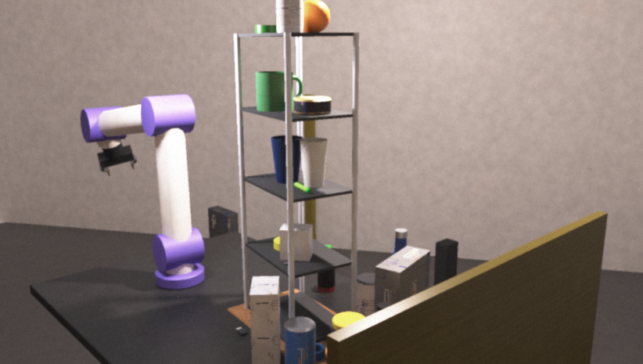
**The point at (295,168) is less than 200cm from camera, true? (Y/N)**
Y

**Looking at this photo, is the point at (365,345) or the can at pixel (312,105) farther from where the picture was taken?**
The can at pixel (312,105)

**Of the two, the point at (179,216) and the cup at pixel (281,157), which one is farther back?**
The point at (179,216)

